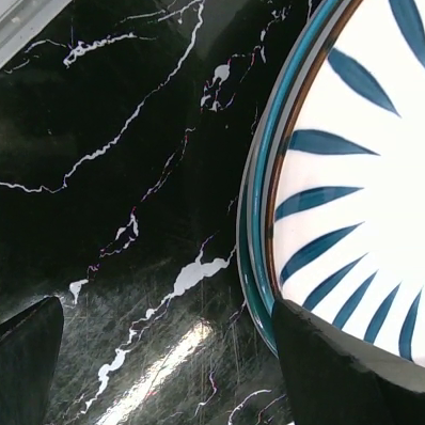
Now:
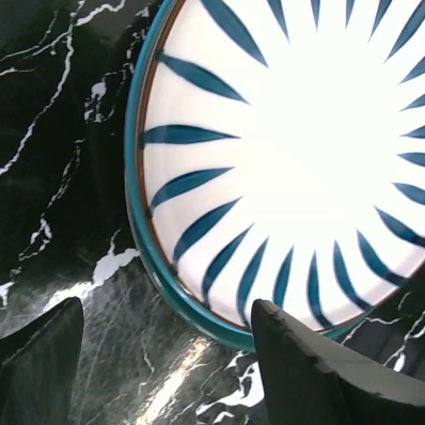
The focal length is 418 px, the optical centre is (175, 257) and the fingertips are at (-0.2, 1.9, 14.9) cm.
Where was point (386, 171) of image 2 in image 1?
out of view
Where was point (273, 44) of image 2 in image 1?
out of view
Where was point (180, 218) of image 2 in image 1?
[298, 236]
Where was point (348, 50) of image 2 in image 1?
out of view
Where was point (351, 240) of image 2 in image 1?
out of view
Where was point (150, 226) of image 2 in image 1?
[266, 239]
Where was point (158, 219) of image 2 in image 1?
[277, 233]
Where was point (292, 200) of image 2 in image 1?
[411, 232]
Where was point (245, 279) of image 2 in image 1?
[342, 312]
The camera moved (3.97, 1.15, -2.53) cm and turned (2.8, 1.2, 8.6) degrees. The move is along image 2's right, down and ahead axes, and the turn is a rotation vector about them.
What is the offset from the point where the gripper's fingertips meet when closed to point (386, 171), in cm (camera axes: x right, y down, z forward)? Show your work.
Same point in image 1: out of view, so can't triangulate
Depth by eye ~ 23.0 cm
Right of the camera = (x - centre x) * depth / focal length = (386 - 175) * 23.0 / 418 = 11.6 cm
Down from the camera = (y - centre y) * depth / focal length = (171 - 257) * 23.0 / 418 = -4.7 cm
Offset = (right, down, depth) - fingertips = (11.6, -4.7, 23.0) - (-0.2, 1.9, 14.9) = (11.8, -6.6, 8.1) cm
Between the fingers? no
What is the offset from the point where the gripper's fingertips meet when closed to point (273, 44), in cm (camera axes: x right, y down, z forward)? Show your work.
Same point in image 1: out of view, so can't triangulate
Depth by eye ~ 17.8 cm
Right of the camera = (x - centre x) * depth / focal length = (273 - 175) * 17.8 / 418 = 4.2 cm
Down from the camera = (y - centre y) * depth / focal length = (44 - 257) * 17.8 / 418 = -9.1 cm
Offset = (right, down, depth) - fingertips = (4.2, -9.1, 17.8) - (-0.2, 1.9, 14.9) = (4.4, -11.0, 2.9) cm
Between the fingers? no
